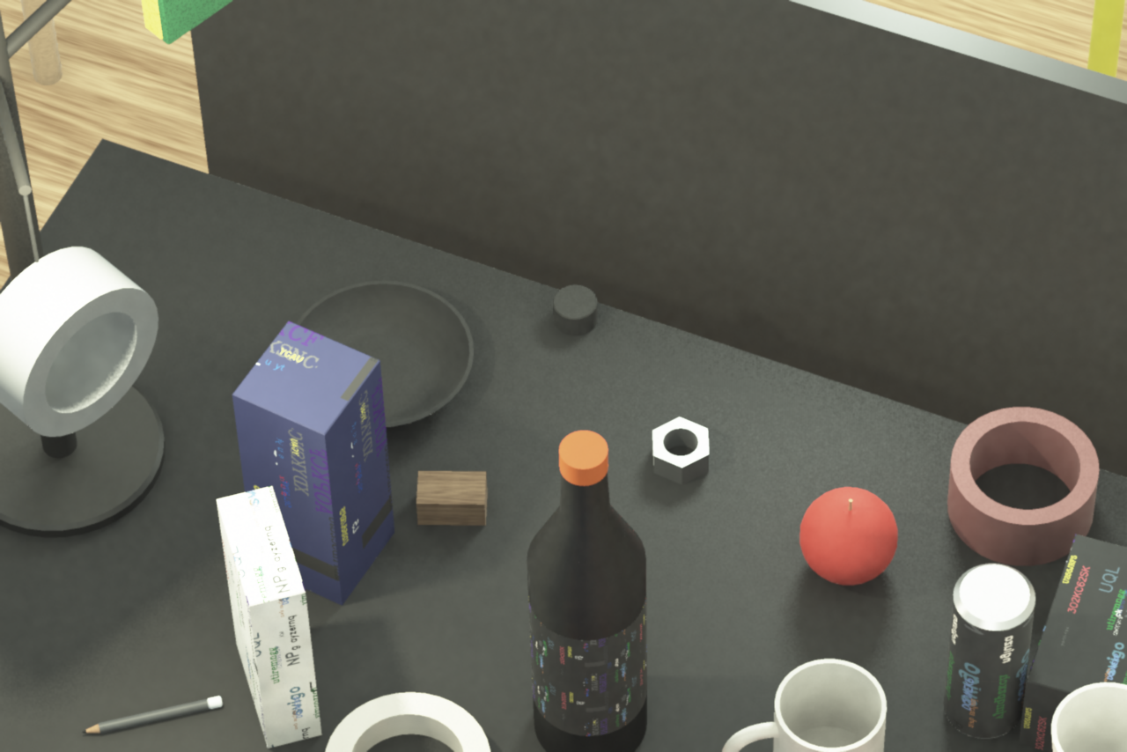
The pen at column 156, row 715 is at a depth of two hundred eighty-nine centimetres.
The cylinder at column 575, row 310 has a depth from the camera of three hundred eight centimetres.
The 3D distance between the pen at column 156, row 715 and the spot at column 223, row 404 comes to twenty-seven centimetres.
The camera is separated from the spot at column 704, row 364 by three hundred eight centimetres.
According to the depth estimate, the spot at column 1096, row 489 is two hundred ninety-six centimetres from the camera.
